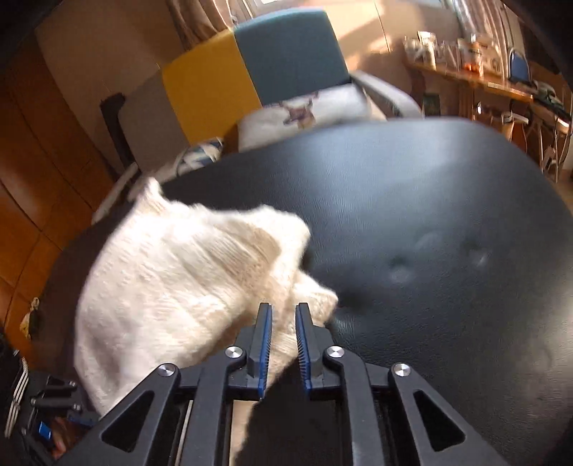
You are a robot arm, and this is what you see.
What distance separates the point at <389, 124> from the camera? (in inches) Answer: Somewhere near 12.3in.
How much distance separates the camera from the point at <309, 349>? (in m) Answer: The depth is 0.078m.
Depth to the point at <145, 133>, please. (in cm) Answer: Around 86.7cm.
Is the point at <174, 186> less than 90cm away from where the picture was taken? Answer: yes
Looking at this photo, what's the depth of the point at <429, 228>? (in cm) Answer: It's 17.7cm away.
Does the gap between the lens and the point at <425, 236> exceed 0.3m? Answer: no
